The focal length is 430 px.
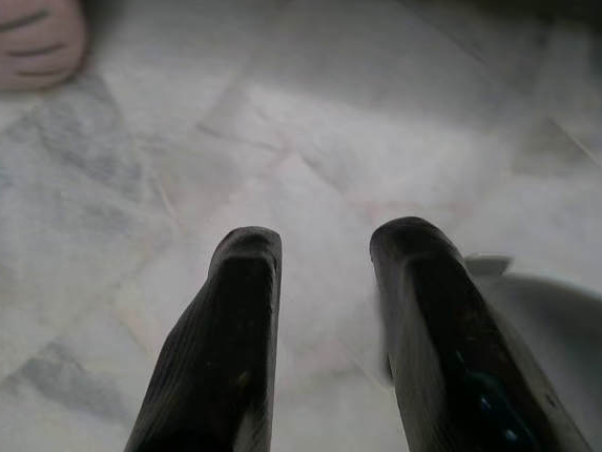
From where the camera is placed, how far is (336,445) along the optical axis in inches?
25.32

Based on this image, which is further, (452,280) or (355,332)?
(355,332)

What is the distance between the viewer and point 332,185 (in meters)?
0.639

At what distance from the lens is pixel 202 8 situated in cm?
68.1

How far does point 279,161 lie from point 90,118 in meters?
0.308

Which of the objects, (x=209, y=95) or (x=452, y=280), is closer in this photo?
(x=452, y=280)

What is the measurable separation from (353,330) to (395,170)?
0.808 feet

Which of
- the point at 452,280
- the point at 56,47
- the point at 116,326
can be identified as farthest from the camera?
the point at 116,326

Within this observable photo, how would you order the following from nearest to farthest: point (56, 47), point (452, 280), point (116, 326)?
point (452, 280)
point (56, 47)
point (116, 326)

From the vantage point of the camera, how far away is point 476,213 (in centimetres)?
62.5

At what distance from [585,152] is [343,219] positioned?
36.6 centimetres

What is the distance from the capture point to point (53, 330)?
669 mm

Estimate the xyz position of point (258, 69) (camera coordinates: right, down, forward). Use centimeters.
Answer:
(-6.5, -24.0, 65.1)

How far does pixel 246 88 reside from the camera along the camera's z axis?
0.650 meters

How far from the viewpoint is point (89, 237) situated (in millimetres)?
662

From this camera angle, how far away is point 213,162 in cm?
65.0

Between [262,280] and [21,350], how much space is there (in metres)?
0.768

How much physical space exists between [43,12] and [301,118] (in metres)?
0.360

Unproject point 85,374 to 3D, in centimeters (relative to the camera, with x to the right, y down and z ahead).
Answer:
(-33.7, 23.3, 66.7)

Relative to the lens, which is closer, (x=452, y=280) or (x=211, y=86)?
(x=452, y=280)

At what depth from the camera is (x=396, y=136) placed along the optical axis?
2.076ft

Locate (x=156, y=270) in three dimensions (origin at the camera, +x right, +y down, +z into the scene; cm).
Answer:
(-22.3, 6.9, 65.6)

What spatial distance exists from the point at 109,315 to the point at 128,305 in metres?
0.035
